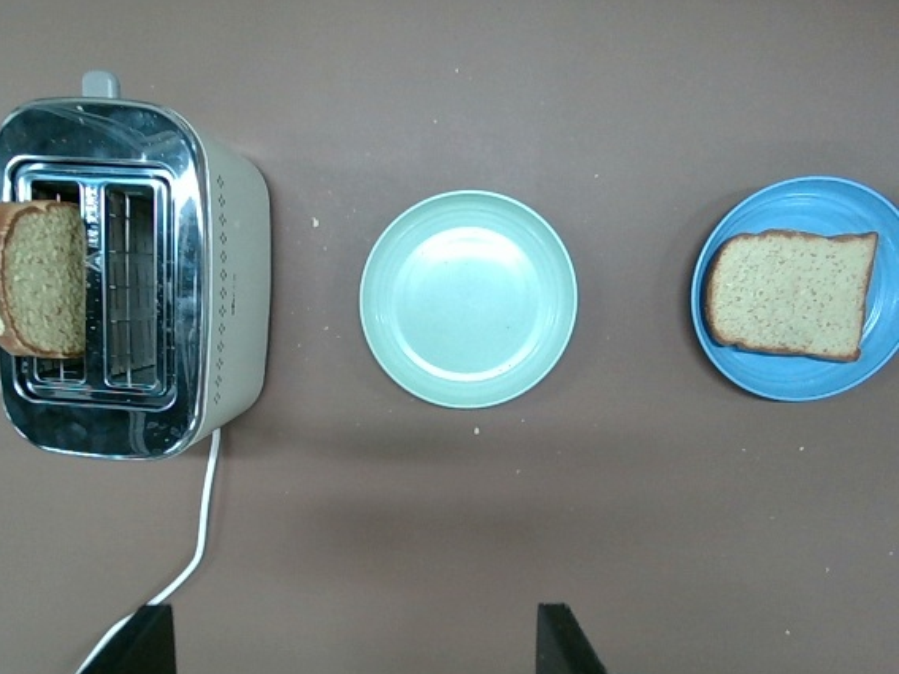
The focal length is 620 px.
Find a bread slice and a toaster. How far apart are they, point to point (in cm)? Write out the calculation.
Bread slice: pixel (30, 257), depth: about 39.7 cm
Toaster: pixel (172, 202), depth: about 41.2 cm
Gap across the image: about 9.6 cm
Depth gap = 41.2 - 39.7 = 1.5 cm
Straight-line distance = sqrt(gap across the image^2 + depth gap^2) = sqrt(9.6^2 + 1.5^2) = 9.7 cm
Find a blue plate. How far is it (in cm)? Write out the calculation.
Location: (809, 203)
Edge pixels: (795, 179), (795, 400)
Apparent size = 400 - 179 = 221 px
True size: about 19.7 cm
Depth = focal length * true size / apparent size = 620 * 19.7 / 221 = 55.3 cm
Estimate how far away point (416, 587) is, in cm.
63.4
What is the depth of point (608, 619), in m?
0.626
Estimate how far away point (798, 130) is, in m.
0.542
